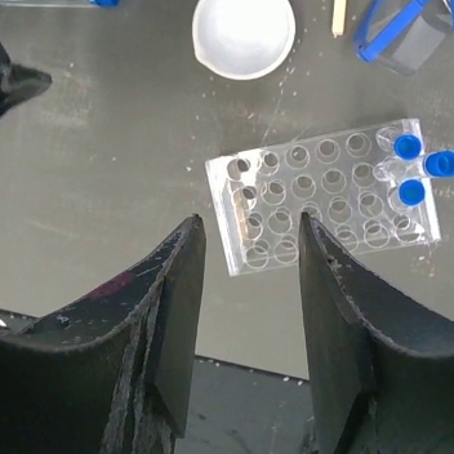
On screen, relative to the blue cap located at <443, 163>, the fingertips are lower.
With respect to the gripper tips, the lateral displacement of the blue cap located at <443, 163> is 9.2 centimeters to the right.
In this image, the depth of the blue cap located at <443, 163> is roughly 24.9 centimeters.
